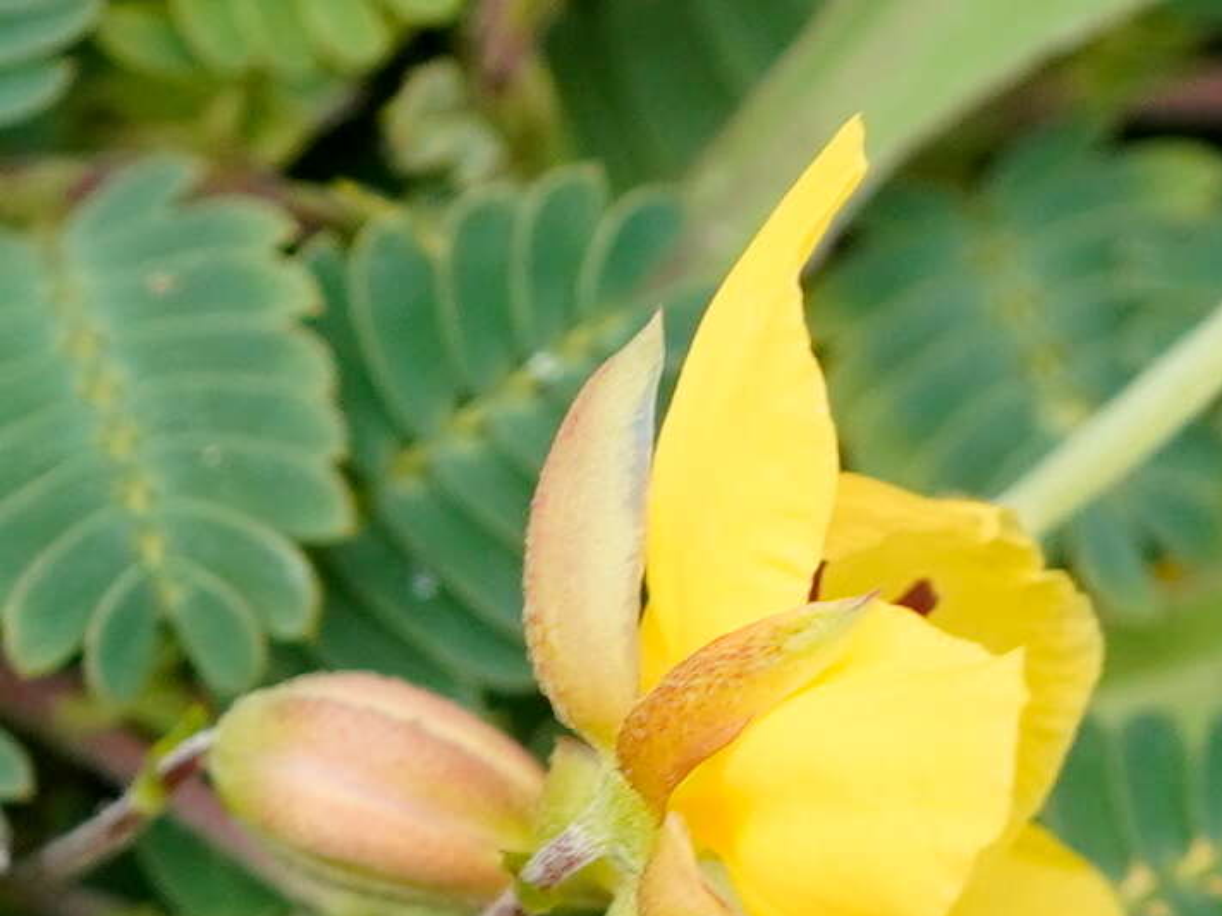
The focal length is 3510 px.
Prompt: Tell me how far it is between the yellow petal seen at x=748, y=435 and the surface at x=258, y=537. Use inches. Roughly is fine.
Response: 1

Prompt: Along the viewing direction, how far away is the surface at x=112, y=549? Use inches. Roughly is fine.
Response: 4

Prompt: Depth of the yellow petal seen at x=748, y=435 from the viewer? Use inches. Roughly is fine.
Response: 3

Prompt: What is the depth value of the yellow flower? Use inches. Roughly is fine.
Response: 3

